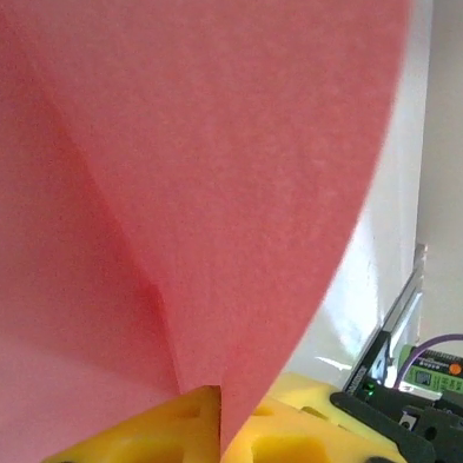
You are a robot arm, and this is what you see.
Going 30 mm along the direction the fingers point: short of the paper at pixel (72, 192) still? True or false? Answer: true
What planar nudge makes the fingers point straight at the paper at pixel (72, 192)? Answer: For a straight-on approach to the paper at pixel (72, 192), shift the end effector 42 mm left and 27 mm up.
